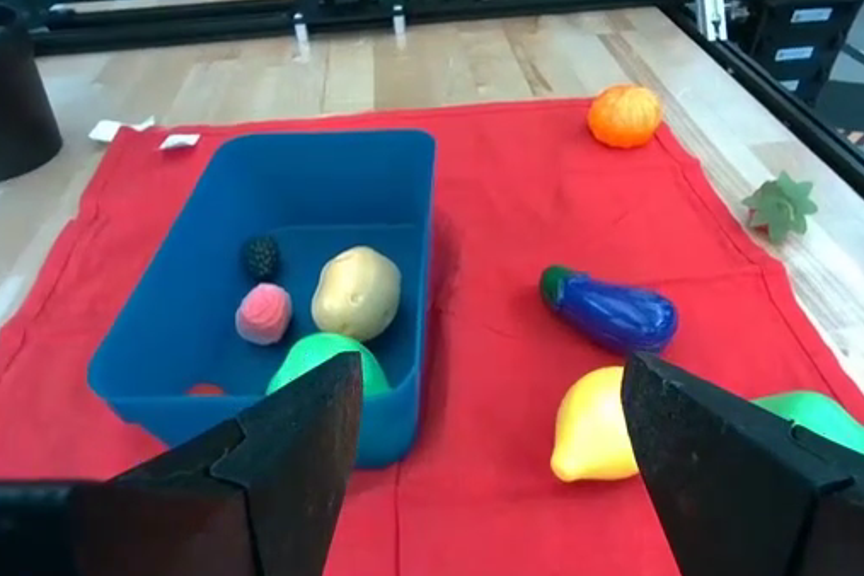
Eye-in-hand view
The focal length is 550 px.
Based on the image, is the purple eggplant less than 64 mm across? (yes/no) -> Yes
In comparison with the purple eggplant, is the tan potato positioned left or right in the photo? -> Left
